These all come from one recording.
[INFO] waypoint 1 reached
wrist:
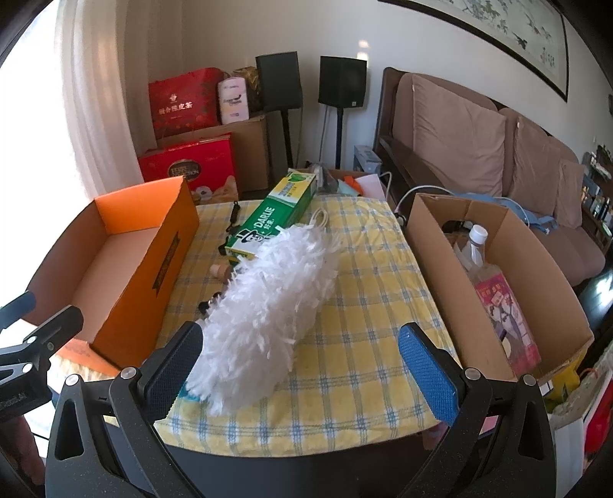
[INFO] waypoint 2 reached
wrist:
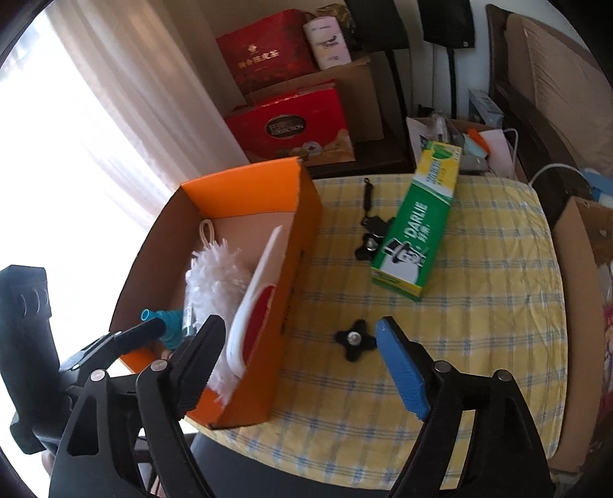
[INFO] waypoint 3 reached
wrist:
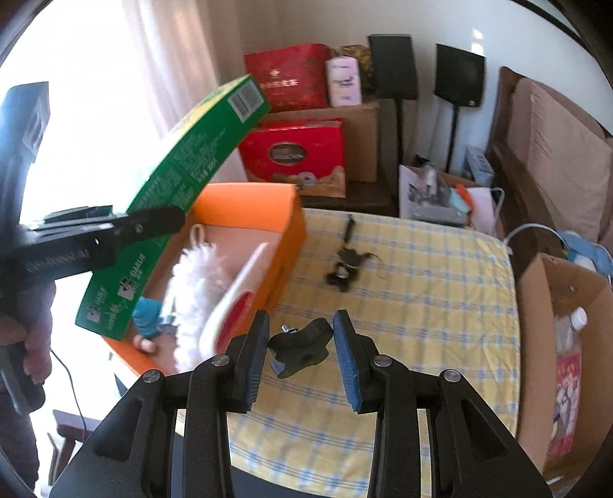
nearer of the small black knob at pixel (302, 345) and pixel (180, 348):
small black knob at pixel (302, 345)
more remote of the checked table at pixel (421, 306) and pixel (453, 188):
pixel (453, 188)
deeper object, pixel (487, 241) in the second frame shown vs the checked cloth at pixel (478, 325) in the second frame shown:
pixel (487, 241) in the second frame shown
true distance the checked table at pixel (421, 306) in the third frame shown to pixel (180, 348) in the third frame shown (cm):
29
